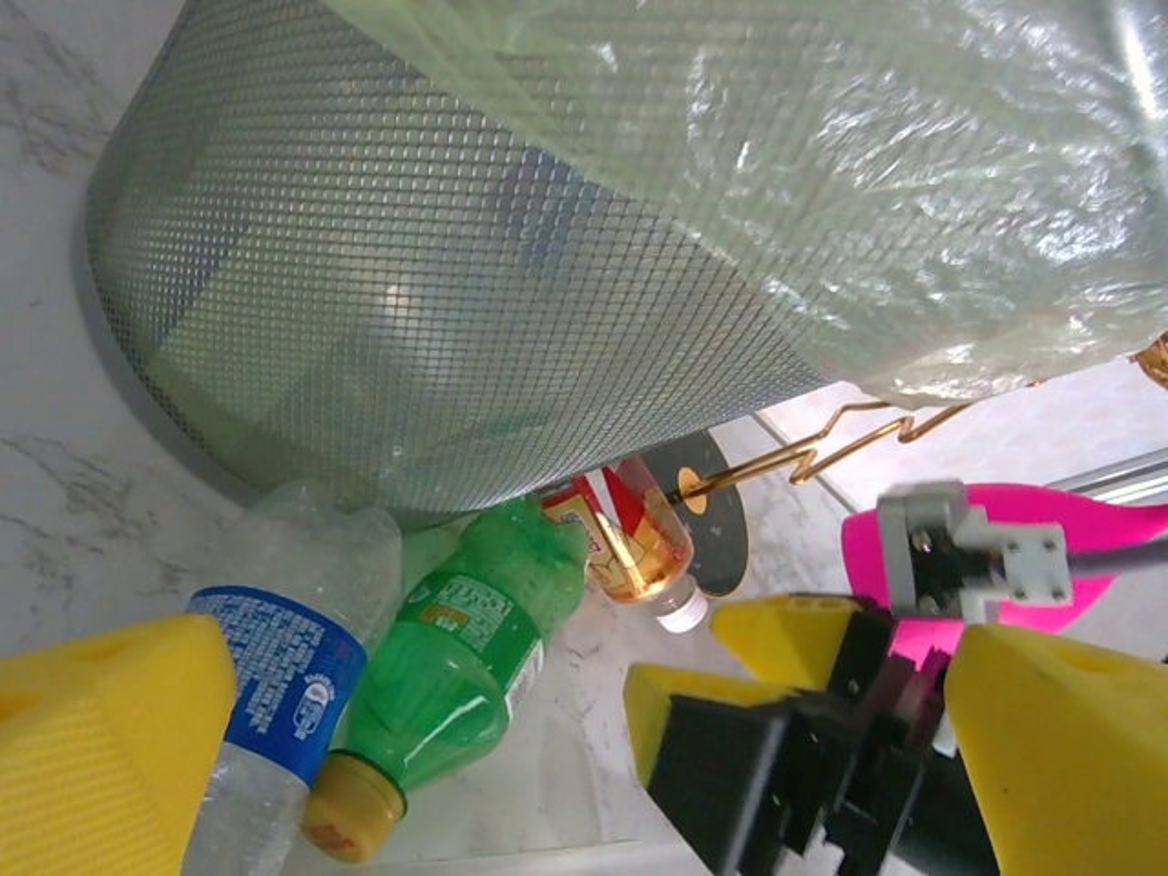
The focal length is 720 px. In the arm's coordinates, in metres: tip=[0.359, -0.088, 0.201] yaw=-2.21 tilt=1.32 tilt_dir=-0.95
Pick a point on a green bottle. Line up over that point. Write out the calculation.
Green bottle: pixel (451, 670)
Where the gripper would land: (62, 809)
Gap right in the picture ~ 0.082 m
Gap up in the picture ~ 0.049 m
Picture right, in the arm's axes = (cos(yaw), sin(yaw)) = (cos(-2.21), sin(-2.21)) = (-0.597, -0.803)
Picture up, in the arm's axes = (-sin(yaw), cos(yaw)) = (0.803, -0.597)
Move = gap right * picture right + gap up * picture up = 0.082 * (-0.597, -0.803) + 0.049 * (0.803, -0.597) = (-0.010, -0.095) m
New position = tip + move = (0.359, -0.088) + (-0.010, -0.095) = (0.349, -0.183) m
Distance to move = sqrt((-0.010)**2 + (-0.095)**2) = 0.096 m
Already lined up (within 0.02 m)? 0.096 >= 0.02, so no
